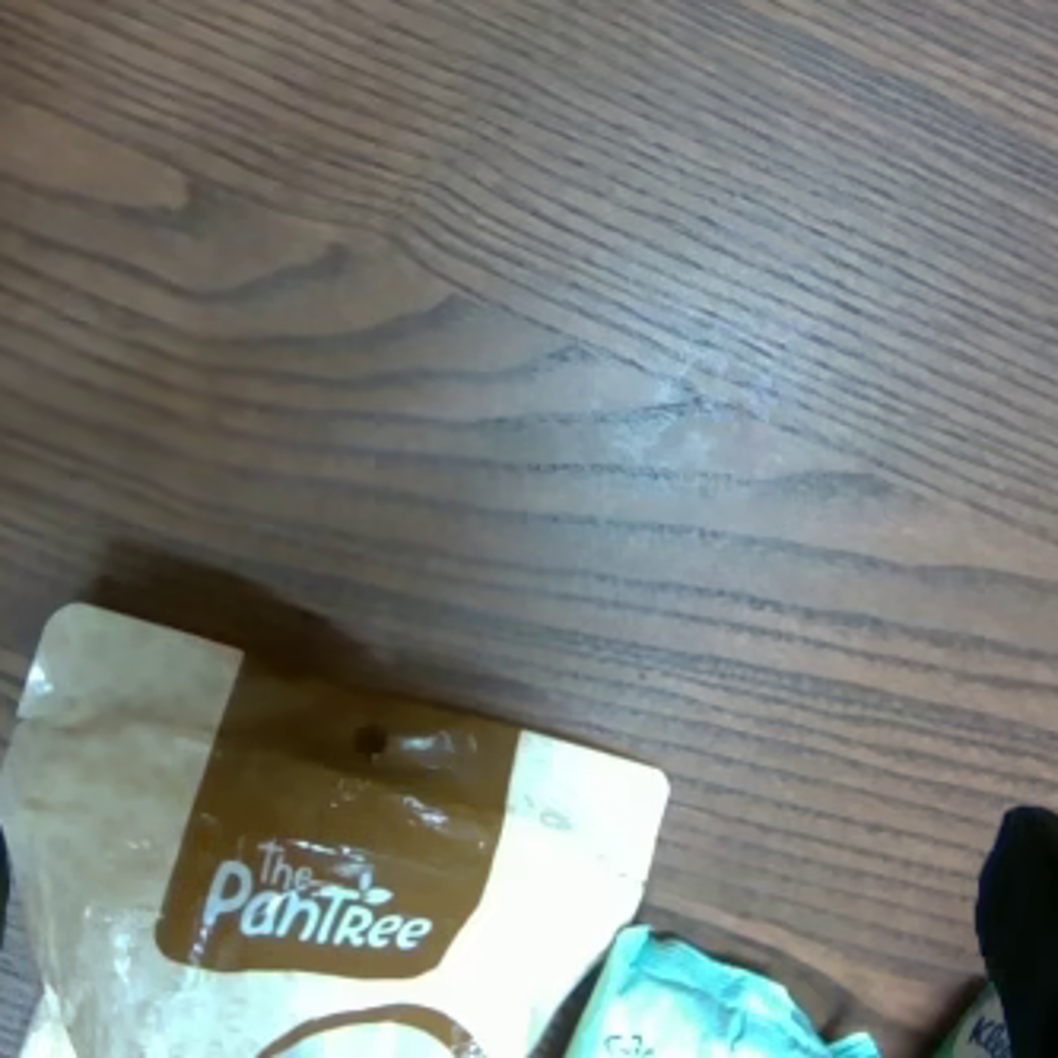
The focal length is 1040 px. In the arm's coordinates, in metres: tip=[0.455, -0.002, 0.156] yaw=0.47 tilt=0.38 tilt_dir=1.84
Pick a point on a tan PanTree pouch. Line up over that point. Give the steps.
Tan PanTree pouch: pixel (332, 865)
Where the gripper would land: (425, 572)
Gap right in the image ≈ -0.021 m
Gap up in the image ≈ -0.060 m
Image right, in the arm's axes = (cos(yaw), sin(yaw)) = (cos(0.47), sin(0.47)) = (0.892, 0.453)
Image up, in the arm's axes = (-sin(yaw), cos(yaw)) = (-0.453, 0.892)
Move = gap right * image right + gap up * image up = -0.021 * (0.892, 0.453) + (-0.060) * (-0.453, 0.892) = (0.008, -0.063) m
Target = tip + move = (0.455, -0.002) + (0.008, -0.063) = (0.463, -0.065) m
Length of the move = sqrt(0.008^2 + (-0.063)^2) = 0.064 m
Already lined up (within 0.02 m)? 0.064 >= 0.02, so no
